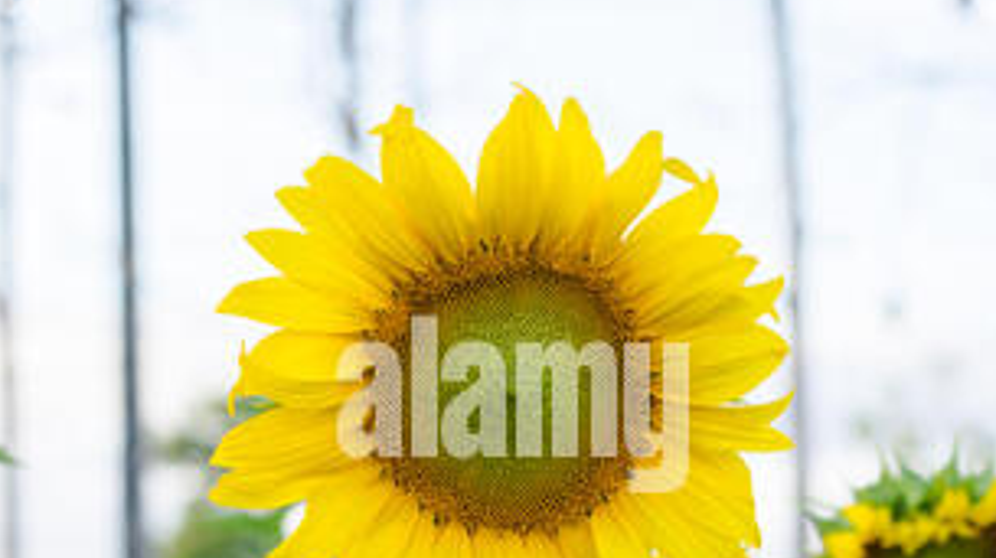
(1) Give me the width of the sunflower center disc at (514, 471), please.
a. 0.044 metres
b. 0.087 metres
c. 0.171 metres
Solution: b. 0.087 metres
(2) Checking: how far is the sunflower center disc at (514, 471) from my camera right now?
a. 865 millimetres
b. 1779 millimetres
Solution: a. 865 millimetres
